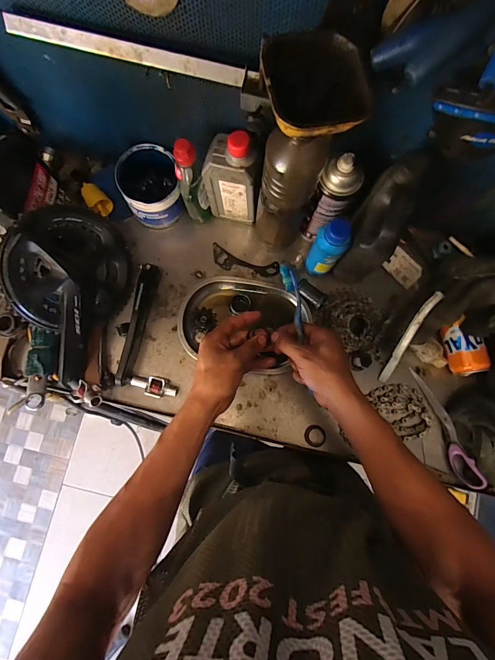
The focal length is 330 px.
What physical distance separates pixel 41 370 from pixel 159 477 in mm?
282

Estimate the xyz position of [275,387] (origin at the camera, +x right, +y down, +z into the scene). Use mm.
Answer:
(47, 97, 560)

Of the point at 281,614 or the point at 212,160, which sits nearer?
the point at 281,614

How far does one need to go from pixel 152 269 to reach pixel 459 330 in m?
0.520

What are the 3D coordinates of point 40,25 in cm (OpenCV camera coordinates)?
(-22.7, -33.4, 36.1)

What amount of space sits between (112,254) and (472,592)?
24.72 inches

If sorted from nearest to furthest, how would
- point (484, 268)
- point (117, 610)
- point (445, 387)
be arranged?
point (117, 610)
point (484, 268)
point (445, 387)

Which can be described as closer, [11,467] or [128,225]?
[128,225]

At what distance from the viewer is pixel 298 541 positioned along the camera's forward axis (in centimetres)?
30.9

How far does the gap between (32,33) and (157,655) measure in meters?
0.584

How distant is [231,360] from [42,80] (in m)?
0.488

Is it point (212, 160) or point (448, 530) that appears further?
point (212, 160)

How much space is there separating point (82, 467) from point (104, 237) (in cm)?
123.5

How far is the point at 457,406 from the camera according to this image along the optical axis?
0.529 metres

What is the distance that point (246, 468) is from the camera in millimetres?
496

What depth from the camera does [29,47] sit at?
41.4 cm

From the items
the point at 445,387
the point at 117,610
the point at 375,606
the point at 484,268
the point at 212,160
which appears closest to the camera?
the point at 375,606

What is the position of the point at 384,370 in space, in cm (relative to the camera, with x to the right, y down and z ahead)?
(23.3, 6.8, 56.0)

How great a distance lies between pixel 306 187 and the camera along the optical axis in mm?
425

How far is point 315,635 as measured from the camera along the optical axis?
0.716 ft

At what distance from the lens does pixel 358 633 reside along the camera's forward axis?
20.4cm

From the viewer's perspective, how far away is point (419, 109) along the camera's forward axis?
15.32 inches

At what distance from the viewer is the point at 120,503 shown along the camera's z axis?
365mm
